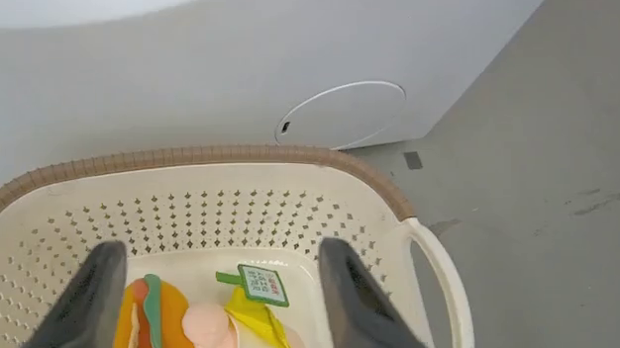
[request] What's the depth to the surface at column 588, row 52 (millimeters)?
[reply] 698 millimeters
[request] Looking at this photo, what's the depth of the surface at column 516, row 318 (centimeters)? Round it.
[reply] 51 centimeters
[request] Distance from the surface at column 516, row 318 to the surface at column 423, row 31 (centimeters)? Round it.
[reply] 31 centimeters
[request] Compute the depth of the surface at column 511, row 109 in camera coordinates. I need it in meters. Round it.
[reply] 0.63 meters
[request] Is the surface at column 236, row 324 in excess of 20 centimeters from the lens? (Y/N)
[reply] Y
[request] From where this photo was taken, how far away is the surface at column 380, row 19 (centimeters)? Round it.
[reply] 35 centimeters
